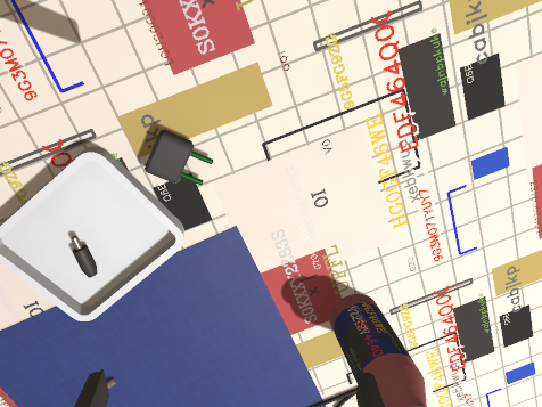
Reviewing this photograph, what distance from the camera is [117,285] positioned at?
386mm

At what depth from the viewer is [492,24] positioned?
0.361m

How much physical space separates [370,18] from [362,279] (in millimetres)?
229

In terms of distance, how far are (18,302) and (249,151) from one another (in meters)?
0.237

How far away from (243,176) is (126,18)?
0.473 feet

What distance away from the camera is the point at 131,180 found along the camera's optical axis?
0.348 metres

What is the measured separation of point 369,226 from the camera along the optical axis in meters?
0.413

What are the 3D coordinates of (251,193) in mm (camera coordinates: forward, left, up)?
(382, 17, 9)

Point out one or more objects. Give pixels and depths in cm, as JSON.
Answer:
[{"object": "charger", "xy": [172, 157], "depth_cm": 34.2}, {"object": "plug", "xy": [83, 258], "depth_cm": 36.2}, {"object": "bottle", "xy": [377, 351], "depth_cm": 36.7}, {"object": "tray", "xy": [99, 222], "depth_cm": 36.6}]

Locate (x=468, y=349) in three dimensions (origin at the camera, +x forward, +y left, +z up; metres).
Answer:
(0.491, -0.210, -0.155)

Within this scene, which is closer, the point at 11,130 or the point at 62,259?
the point at 11,130

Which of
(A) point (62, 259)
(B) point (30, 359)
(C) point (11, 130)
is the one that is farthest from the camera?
(B) point (30, 359)

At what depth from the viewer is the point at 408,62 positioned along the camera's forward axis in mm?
361

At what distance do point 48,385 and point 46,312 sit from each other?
0.082 meters

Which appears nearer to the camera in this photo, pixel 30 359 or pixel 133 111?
pixel 133 111

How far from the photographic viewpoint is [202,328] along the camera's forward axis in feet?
1.393

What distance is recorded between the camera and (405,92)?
371 millimetres

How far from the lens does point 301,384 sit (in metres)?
0.471
